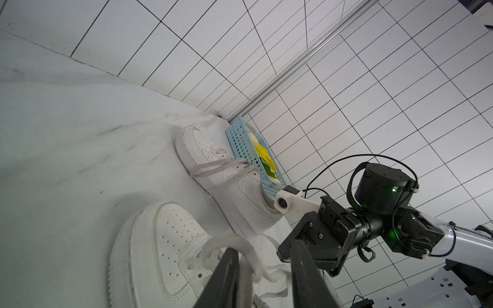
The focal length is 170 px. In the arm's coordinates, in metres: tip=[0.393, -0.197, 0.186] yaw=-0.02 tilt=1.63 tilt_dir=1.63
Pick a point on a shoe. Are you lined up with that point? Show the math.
Shoe: pixel (228, 176)
Going straight down, the gripper lands: below the image
Error right in the image: about 0.032 m
Error up in the image: about 0.239 m
Image right, in the arm's axes = (cos(yaw), sin(yaw)) = (cos(-0.02), sin(-0.02)) = (1.000, -0.020)
Image up, in the arm's axes = (-sin(yaw), cos(yaw)) = (0.020, 1.000)
Move = error right * image right + error up * image up = 0.032 * (1.000, -0.020) + 0.239 * (0.020, 1.000) = (0.037, 0.238) m
Target = tip + move = (0.393, -0.197) + (0.037, 0.238) = (0.430, 0.041) m
Length of the move = sqrt(0.037^2 + 0.238^2) = 0.241 m
Lined up (within 0.02 m)? 0.241 >= 0.02, so no
